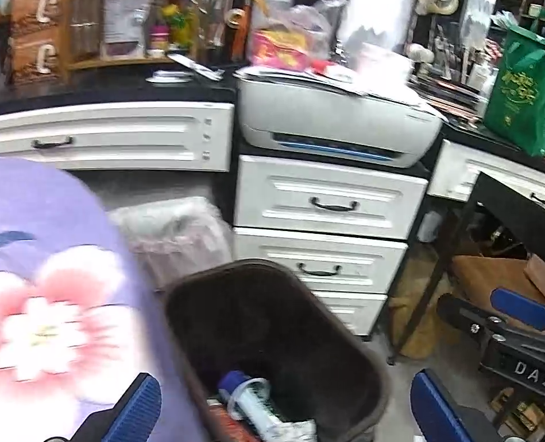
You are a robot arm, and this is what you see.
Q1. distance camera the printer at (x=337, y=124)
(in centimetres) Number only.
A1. 65.6

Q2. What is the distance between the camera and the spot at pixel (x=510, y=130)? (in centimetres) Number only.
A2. 73.6

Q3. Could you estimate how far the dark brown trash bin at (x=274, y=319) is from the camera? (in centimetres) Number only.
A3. 54.3

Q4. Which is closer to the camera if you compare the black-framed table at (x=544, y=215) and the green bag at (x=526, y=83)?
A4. black-framed table

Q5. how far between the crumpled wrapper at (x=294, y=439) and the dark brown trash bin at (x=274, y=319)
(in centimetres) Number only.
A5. 19.9

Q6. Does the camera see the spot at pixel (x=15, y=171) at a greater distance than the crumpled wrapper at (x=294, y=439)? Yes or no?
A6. no

